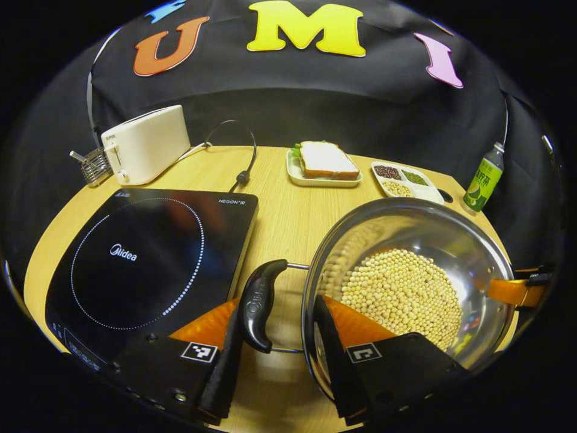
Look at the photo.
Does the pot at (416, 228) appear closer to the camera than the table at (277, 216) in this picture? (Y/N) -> Y
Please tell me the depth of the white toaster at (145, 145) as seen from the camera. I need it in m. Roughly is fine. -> 0.28
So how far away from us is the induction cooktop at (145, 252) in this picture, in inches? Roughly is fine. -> 6
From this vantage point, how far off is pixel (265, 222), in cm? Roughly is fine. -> 26
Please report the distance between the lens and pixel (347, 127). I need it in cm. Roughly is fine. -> 49
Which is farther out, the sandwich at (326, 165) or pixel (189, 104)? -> pixel (189, 104)
